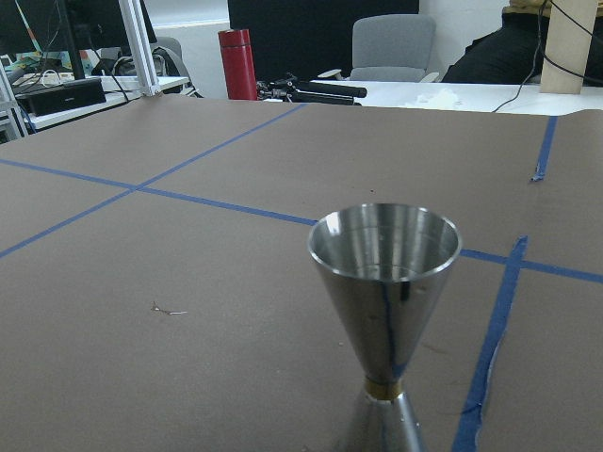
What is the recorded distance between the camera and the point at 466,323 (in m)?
0.27

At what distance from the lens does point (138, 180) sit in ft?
1.75

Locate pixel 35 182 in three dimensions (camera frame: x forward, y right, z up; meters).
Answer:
(0.558, -0.340, 0.059)

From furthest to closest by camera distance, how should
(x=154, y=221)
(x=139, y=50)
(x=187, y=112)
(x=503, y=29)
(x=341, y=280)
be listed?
(x=503, y=29), (x=139, y=50), (x=187, y=112), (x=154, y=221), (x=341, y=280)

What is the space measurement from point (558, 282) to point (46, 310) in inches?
14.15

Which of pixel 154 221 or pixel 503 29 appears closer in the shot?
pixel 154 221

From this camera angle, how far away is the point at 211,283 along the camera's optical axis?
1.079 feet

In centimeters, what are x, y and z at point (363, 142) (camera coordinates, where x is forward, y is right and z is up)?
(58.5, 8.2, 11.5)

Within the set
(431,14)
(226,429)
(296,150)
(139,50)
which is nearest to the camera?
(226,429)

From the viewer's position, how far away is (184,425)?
8.73 inches

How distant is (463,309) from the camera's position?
280mm

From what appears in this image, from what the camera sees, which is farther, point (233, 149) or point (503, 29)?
point (503, 29)

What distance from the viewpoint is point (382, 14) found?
7.576ft

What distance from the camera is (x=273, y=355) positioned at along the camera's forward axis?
0.26m

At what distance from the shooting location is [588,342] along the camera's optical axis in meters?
0.25

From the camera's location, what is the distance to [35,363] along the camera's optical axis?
269mm

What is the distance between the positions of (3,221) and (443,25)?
2.37 metres

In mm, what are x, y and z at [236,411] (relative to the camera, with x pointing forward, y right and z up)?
(226, -34, -95)

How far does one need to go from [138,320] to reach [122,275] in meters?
0.07

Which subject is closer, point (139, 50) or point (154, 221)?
point (154, 221)

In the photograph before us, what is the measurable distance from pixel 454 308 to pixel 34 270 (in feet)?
1.10

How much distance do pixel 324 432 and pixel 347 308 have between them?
10.6cm

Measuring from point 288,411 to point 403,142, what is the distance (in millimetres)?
427
